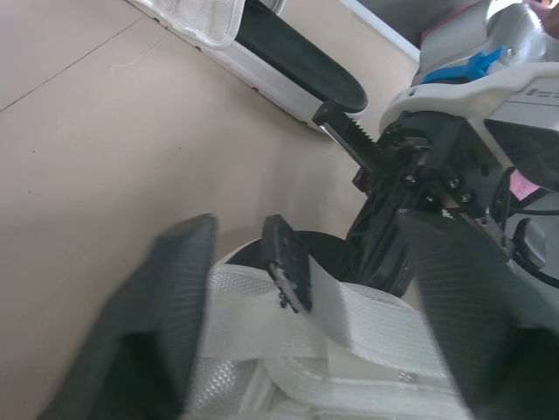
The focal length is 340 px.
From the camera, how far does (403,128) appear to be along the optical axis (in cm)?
16.9

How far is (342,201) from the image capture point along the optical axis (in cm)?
24.7

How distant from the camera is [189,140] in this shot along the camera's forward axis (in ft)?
0.660

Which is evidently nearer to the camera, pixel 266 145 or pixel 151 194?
pixel 151 194

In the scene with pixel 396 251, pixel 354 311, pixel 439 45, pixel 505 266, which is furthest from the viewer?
pixel 439 45

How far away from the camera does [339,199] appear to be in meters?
0.246

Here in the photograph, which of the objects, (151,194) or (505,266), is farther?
(151,194)

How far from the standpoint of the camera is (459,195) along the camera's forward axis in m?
0.149

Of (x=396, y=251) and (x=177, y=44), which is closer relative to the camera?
(x=396, y=251)

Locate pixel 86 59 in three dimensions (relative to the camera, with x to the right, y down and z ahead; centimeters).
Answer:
(-10.8, -8.4, 19.2)

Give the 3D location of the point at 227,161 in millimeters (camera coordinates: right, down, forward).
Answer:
(-31, -29, 208)

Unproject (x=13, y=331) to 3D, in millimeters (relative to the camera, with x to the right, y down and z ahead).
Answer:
(-87, 40, 112)

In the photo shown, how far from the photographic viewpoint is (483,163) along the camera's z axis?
0.490ft

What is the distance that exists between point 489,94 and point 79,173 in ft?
0.586

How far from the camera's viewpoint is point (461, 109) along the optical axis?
0.496 ft

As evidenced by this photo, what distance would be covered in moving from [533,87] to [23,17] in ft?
0.800

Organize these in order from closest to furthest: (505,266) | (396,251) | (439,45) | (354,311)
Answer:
(505,266), (354,311), (396,251), (439,45)

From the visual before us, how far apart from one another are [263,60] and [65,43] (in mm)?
124

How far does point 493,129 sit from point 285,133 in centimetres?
14.6

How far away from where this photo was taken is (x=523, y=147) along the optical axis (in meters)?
0.131

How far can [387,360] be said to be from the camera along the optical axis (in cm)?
9.8

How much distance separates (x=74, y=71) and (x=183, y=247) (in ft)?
0.519

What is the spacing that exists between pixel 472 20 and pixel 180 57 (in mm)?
184
